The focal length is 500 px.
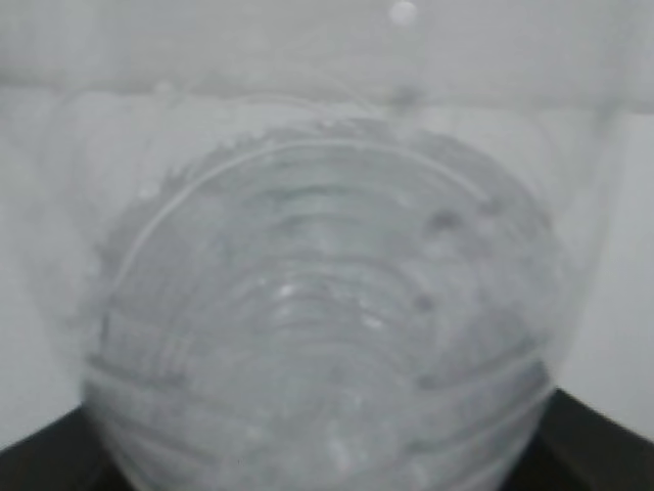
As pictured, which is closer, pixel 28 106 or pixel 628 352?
pixel 628 352

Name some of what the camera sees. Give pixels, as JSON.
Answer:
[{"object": "bottle", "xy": [328, 317]}]

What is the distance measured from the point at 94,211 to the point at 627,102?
1.180 feet

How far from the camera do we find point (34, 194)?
1.109 feet

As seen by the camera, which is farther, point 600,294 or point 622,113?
point 622,113

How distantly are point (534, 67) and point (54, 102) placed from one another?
39.7 cm

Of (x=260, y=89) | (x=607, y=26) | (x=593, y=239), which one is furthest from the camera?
(x=260, y=89)

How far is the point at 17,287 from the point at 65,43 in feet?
0.86

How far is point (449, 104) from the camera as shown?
14.64 inches

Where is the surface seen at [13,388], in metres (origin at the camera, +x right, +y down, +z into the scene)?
(-0.137, 0.070, 0.220)

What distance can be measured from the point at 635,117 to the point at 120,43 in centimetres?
39.6

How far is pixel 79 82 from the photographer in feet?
1.51

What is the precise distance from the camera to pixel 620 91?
1.119ft

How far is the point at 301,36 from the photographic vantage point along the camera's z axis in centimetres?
37.7

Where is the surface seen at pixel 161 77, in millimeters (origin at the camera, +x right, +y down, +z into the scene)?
(-143, -128, 432)

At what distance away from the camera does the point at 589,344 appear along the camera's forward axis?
0.21m

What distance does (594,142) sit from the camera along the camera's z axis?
12.46 inches

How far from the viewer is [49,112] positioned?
1.425 ft
